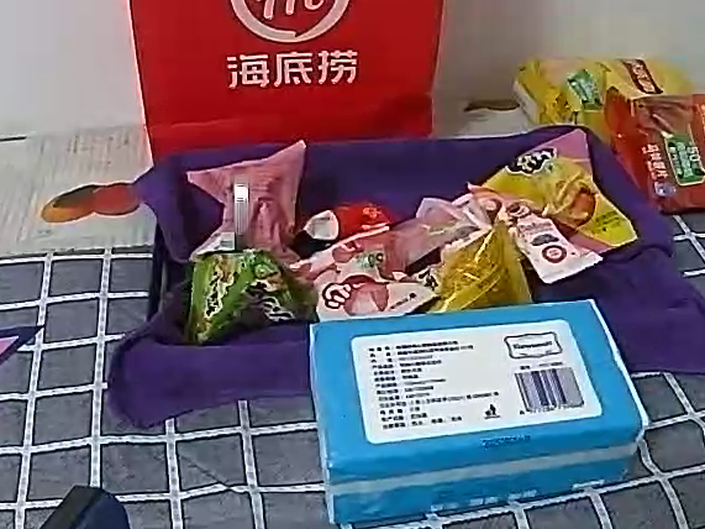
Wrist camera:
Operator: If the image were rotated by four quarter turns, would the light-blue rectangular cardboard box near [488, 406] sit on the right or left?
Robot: right
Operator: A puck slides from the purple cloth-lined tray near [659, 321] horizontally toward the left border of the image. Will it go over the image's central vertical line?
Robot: yes
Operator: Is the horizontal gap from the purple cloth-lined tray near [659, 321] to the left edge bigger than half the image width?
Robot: yes
